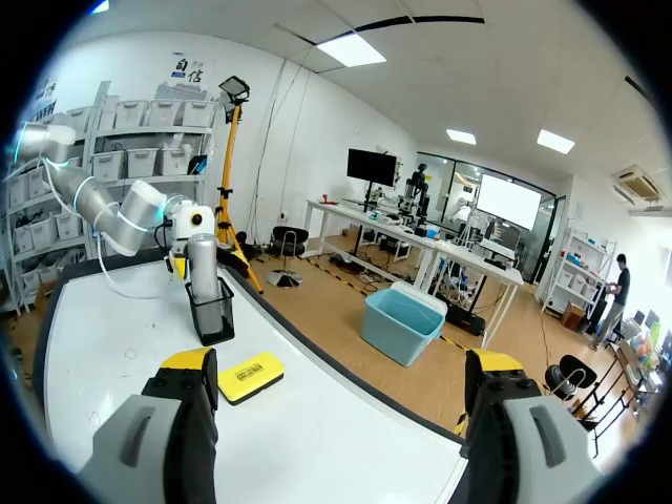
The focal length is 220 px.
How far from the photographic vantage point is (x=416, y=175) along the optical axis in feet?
11.592

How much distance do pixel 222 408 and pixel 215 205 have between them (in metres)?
2.463

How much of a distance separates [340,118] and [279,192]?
1.636m

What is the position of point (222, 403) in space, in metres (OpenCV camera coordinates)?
(-0.174, 0.214, 0.235)

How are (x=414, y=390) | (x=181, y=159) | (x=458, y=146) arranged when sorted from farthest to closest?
(x=458, y=146)
(x=181, y=159)
(x=414, y=390)

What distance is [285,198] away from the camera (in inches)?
115.81

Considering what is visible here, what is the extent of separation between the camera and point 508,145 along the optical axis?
3.001 metres

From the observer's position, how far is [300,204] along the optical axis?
318.1 cm

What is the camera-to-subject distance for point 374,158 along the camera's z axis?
91.31 inches

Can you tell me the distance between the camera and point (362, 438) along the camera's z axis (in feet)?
0.768

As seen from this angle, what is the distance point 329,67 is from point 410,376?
3591mm

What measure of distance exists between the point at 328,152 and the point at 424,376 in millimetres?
3202

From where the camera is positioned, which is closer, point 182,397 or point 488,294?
point 182,397

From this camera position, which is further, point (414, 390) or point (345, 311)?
point (345, 311)

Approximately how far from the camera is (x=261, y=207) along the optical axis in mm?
2710

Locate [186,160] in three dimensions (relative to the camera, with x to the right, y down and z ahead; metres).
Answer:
(-1.317, -0.825, 1.405)

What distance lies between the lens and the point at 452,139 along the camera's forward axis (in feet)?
13.290

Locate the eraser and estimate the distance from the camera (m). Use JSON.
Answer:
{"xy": [250, 376], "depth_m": 0.276}
